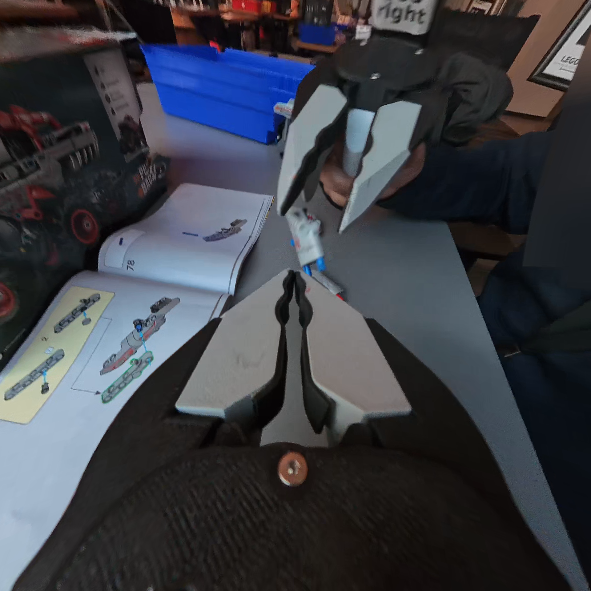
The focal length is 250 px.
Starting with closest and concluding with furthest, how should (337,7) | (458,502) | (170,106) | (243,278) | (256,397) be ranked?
(458,502)
(256,397)
(243,278)
(170,106)
(337,7)

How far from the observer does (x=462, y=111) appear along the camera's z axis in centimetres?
92.0

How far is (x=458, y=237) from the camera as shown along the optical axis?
45.7cm

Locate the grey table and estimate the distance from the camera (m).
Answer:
[400, 287], 0.258 m

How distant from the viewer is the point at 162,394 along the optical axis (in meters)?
0.068

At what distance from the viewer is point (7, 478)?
0.129m

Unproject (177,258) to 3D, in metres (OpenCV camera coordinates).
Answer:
(-0.109, -0.034, 0.230)

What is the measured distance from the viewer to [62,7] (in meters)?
1.367

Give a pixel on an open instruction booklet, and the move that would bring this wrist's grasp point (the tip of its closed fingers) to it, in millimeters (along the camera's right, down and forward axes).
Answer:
(179,243), offset (-114, -36, 91)

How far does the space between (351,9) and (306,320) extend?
16.586 ft

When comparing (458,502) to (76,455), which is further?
(76,455)

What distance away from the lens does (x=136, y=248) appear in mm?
229

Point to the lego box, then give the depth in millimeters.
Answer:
(64, 144), 184 millimeters

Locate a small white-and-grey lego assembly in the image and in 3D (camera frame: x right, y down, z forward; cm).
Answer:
(307,239), at (0.7, -3.3, 14.9)

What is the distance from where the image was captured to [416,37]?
0.173 metres

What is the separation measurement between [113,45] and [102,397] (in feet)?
0.965

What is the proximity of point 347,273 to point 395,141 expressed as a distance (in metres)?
0.135

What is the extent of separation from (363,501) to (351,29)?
10.936ft

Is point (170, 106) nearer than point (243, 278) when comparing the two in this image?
No

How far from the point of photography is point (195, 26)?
2653 millimetres

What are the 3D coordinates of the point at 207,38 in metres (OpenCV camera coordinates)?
(-1.029, -3.007, 2.902)

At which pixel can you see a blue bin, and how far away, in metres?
(223, 89), 0.442 metres
